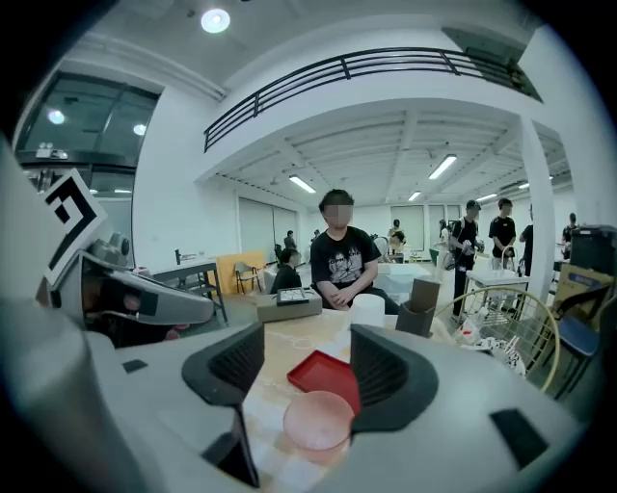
Where along the depth axis is the red tray at column 323, row 371, counting from the camera (m)? Return JSON. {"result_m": 0.26}
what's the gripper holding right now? nothing
Range to the spot at column 275, row 132 (m)? Return JSON. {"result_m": 1.48}
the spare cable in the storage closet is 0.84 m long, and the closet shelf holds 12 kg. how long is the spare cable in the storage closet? 0.84 m
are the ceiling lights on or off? the ceiling lights are on.
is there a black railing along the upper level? yes, a black railing runs along the upper level.
